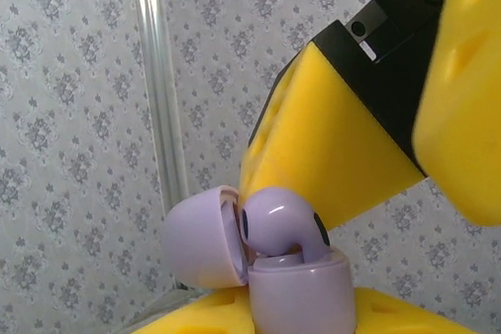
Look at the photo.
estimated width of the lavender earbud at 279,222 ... 0.016 metres.
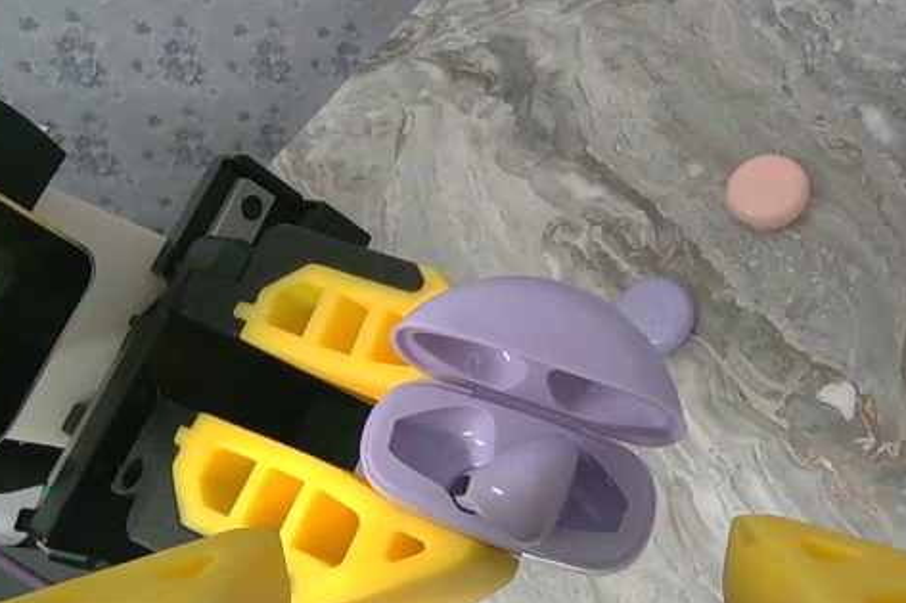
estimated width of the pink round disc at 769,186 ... 0.048 metres.
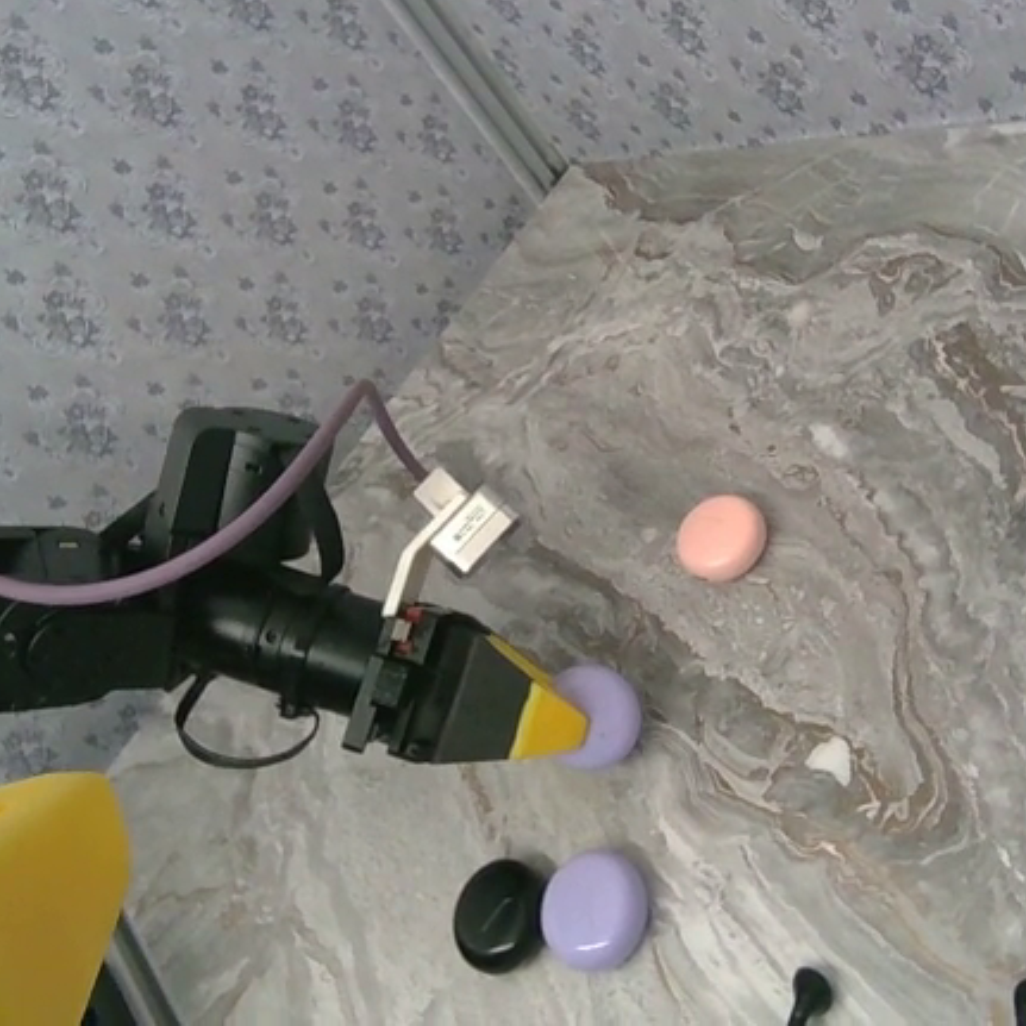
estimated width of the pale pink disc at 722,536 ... 0.046 metres.
